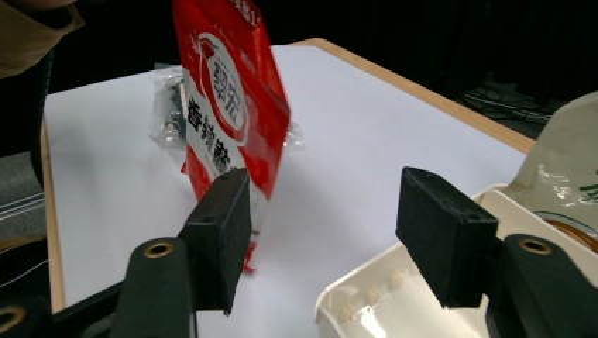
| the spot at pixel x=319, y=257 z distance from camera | 27.8 cm |
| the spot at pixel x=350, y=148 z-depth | 39.8 cm |
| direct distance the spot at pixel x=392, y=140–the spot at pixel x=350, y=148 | 6.1 cm |
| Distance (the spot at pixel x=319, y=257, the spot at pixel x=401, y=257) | 7.5 cm |
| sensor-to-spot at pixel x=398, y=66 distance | 162.0 cm |
